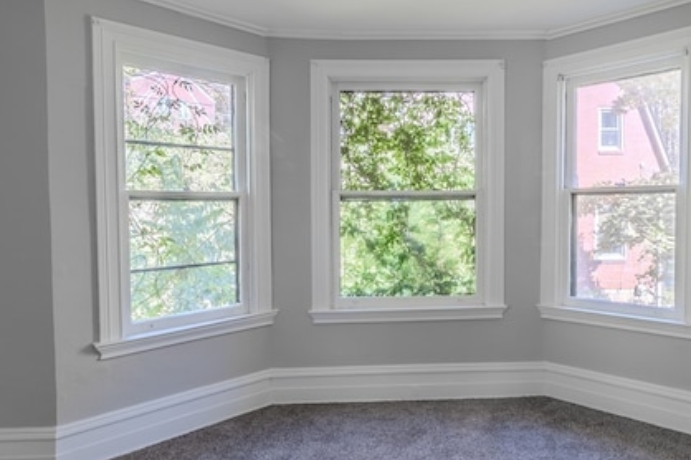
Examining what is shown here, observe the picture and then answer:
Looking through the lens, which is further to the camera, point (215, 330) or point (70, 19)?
point (215, 330)

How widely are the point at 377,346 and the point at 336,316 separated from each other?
343 millimetres

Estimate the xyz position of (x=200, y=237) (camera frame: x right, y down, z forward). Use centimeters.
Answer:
(-85, 5, 357)

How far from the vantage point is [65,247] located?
119 inches

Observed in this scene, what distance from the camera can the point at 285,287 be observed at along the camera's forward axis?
383 cm

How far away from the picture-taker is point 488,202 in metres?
3.75

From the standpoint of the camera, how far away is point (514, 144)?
12.2 ft

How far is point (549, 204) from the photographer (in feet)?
12.0

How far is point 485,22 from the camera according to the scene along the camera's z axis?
351 centimetres

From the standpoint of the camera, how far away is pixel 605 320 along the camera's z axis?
11.2ft

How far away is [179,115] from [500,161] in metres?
1.98

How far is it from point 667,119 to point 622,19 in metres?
0.65

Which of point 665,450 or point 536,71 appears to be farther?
point 536,71

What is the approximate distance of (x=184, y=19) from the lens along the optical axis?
11.3 feet

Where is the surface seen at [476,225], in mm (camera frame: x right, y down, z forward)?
(883, -27, 3811)

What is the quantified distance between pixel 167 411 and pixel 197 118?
1.70 meters

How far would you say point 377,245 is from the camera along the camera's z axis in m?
3.86

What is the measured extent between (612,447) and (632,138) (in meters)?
1.81

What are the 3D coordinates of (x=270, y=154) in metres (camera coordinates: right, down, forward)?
(-0.46, -0.47, 3.76)

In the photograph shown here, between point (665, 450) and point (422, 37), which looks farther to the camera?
point (422, 37)

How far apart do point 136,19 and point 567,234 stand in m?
2.82
